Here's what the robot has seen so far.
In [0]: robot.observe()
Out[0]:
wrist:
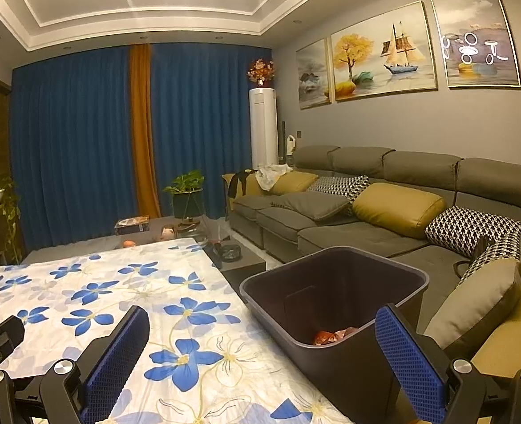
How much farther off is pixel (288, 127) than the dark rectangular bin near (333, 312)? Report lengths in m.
About 3.05m.
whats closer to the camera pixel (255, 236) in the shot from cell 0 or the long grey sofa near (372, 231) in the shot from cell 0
The long grey sofa near (372, 231) in the shot from cell 0.
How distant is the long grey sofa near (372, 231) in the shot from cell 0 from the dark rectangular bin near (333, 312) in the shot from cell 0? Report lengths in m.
About 1.26m.
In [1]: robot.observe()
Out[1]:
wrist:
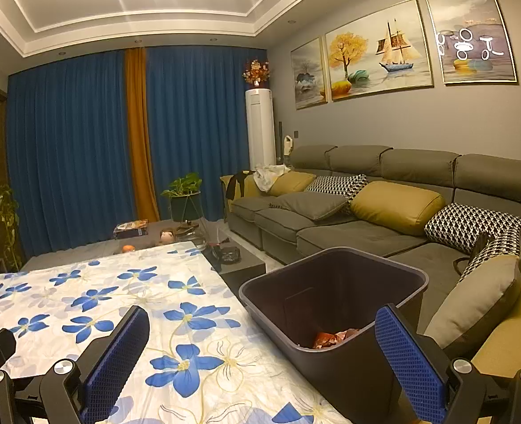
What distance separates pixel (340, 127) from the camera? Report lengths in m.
About 2.61m.
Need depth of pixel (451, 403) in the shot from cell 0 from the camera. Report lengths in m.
About 0.04m.
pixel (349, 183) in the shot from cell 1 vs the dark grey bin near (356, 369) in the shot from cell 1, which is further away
Pixel (349, 183) in the shot from cell 1.
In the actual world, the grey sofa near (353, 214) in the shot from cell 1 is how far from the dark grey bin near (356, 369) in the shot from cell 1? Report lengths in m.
About 1.78m.
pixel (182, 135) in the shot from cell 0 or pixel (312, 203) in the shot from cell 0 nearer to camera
Pixel (312, 203) in the shot from cell 0.
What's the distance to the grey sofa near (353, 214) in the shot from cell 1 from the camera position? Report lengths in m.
About 1.94m.
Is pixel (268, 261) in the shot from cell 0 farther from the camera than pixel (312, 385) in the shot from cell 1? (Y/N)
Y.
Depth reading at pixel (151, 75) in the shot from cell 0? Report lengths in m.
About 2.99m.
